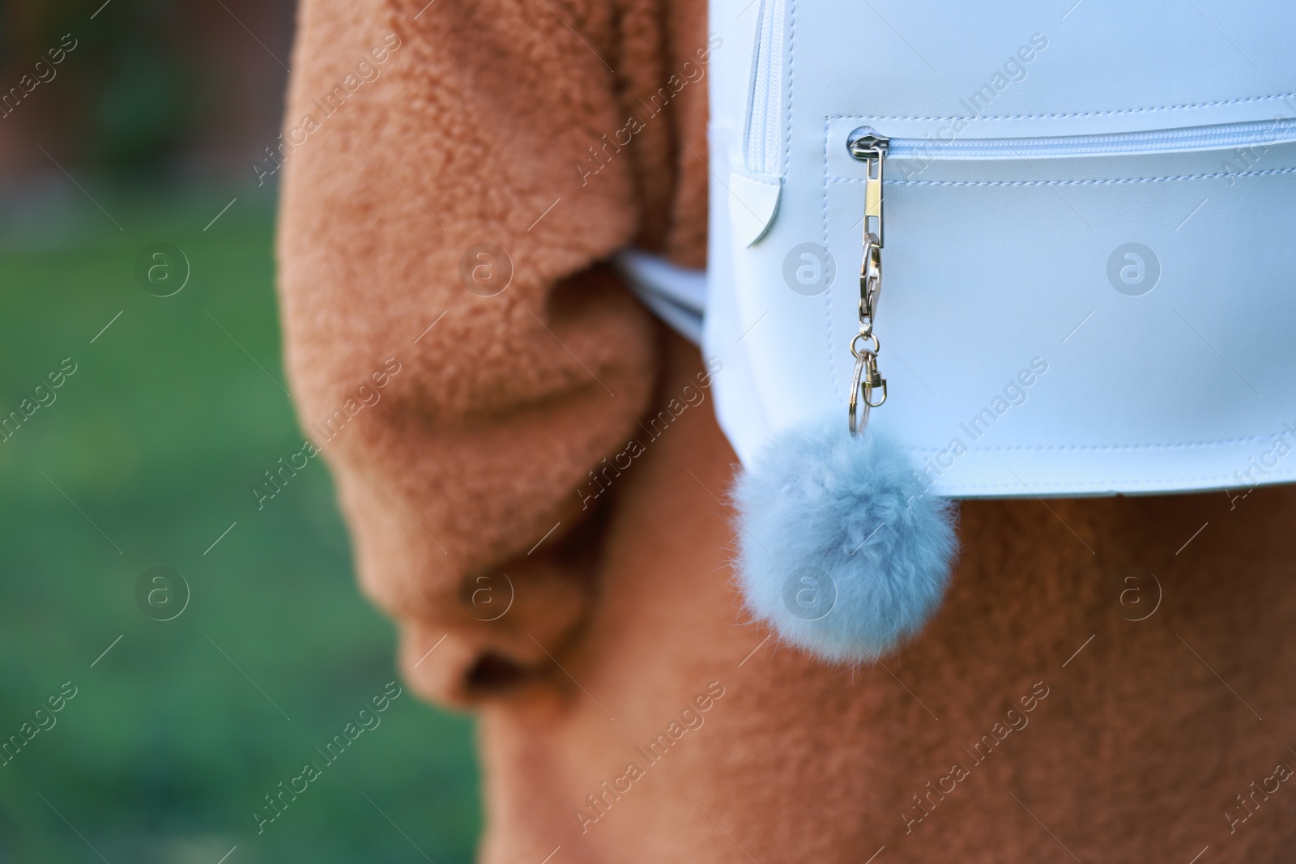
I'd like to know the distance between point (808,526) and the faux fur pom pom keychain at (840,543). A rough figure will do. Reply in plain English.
Measured point to point, point (808,526) and the faux fur pom pom keychain at (840,543) are 12 millimeters apart.
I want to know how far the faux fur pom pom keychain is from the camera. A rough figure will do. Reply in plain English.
The camera sees the faux fur pom pom keychain at a depth of 572 millimeters.
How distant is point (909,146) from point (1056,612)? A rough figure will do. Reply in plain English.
From point (1056,612) to point (909,146) it is 199 millimeters.
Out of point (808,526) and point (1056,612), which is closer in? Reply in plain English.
Between point (808,526) and point (1056,612), the one more in the foreground is point (808,526).
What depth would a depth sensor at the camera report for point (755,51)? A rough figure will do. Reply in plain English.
Measured from the camera, point (755,51) is 600 millimeters away.
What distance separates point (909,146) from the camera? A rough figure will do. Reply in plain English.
In camera coordinates, point (909,146) has a depth of 583 millimeters.
